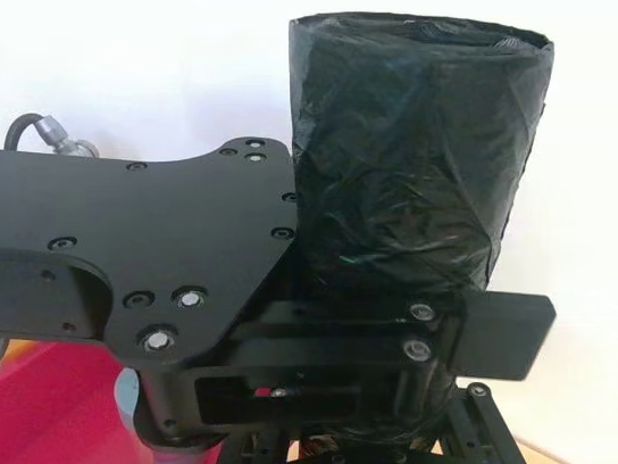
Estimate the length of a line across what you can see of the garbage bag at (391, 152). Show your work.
Real size ≈ 4.6 cm
Endpoints: (294, 149), (526, 158)
Apparent size = √((526 − 294)² + (158 − 149)²) = 232 px
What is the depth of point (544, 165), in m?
0.194
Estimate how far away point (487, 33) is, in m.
0.087
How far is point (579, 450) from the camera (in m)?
0.256
